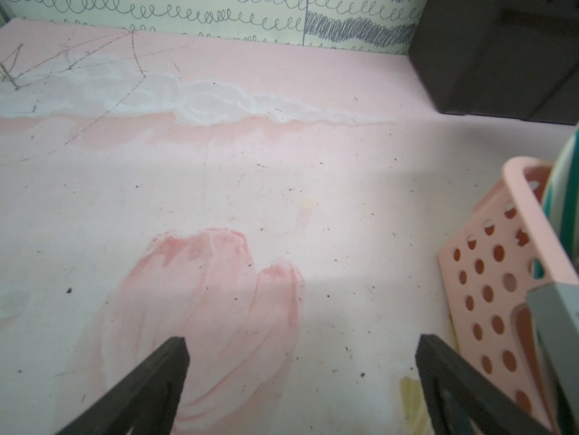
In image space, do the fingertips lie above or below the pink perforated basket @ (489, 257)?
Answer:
Below.
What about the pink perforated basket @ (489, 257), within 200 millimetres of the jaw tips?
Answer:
Yep.
